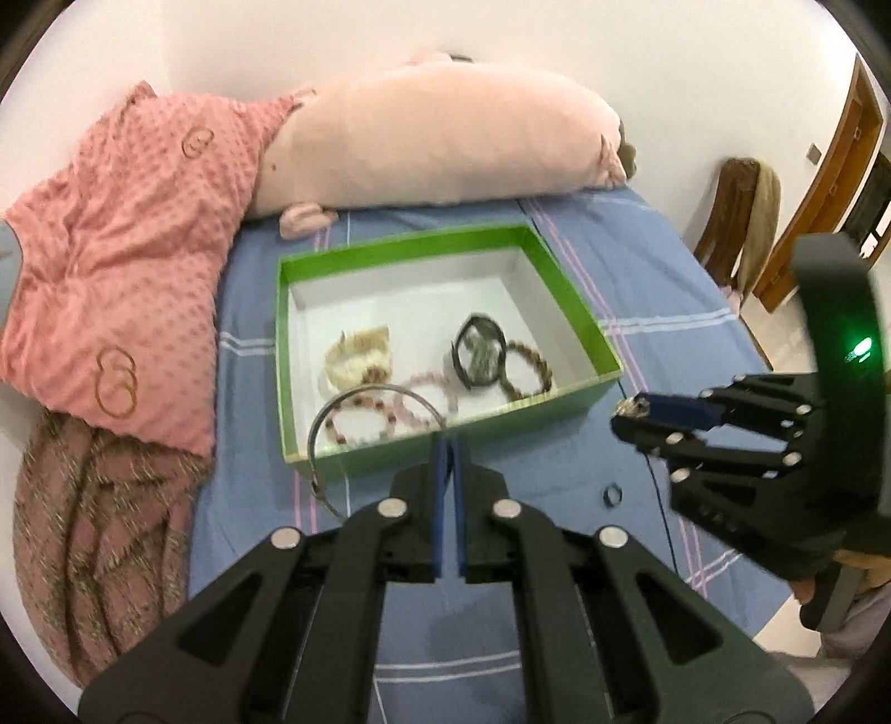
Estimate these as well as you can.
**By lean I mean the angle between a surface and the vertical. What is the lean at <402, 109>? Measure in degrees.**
52°

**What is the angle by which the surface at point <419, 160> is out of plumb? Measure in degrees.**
28°

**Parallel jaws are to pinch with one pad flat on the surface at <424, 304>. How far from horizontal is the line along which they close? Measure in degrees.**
88°

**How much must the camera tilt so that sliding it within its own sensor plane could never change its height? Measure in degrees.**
32°

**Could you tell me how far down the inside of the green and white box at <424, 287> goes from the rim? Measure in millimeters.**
70 mm

